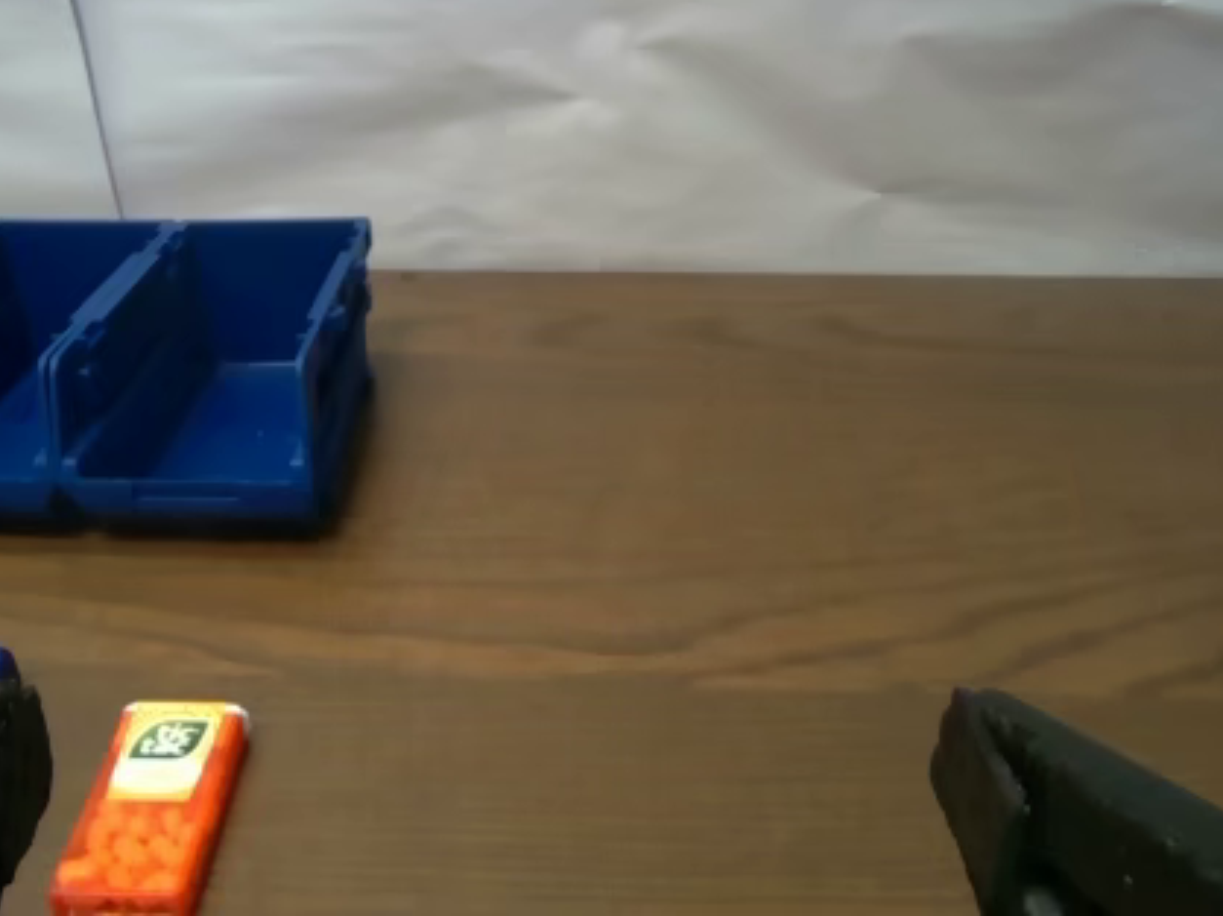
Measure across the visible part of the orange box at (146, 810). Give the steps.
Physical size ≈ 3.8 cm
Edges: (92, 793), (217, 834)
Apparent size = √((217 − 92)² + (834 − 793)²) = 132 px
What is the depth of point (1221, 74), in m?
0.526
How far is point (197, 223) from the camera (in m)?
0.466
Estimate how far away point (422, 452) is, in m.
0.438
